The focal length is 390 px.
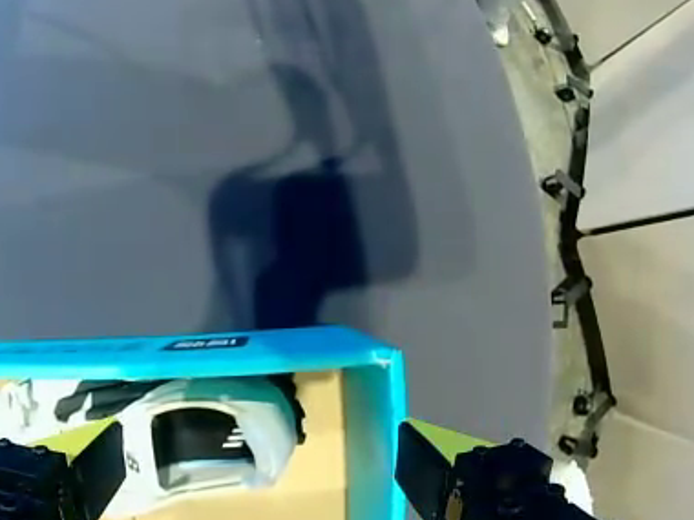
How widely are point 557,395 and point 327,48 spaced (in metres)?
1.414

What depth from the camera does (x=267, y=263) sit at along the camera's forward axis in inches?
12.77

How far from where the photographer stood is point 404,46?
0.375m

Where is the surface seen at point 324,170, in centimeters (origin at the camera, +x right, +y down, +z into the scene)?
(-1.9, -8.1, 34.2)

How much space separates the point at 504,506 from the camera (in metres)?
0.062

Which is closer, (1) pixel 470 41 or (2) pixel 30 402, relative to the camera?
(2) pixel 30 402

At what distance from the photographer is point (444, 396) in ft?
1.141

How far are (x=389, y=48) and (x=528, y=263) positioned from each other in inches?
10.50

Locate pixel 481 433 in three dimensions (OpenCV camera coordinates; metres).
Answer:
(0.146, 0.172, 0.354)

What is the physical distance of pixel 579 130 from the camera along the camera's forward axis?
1.372 meters

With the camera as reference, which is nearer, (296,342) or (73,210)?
(296,342)

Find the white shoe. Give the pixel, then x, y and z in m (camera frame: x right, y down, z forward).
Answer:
(203, 444), at (-0.085, 0.116, 0.208)

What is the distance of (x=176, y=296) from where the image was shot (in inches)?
12.04

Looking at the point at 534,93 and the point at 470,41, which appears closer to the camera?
the point at 470,41

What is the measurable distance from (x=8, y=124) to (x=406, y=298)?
0.458 meters

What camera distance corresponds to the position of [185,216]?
12.34 inches

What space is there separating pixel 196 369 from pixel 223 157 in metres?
0.212

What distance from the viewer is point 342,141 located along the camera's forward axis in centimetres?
34.9
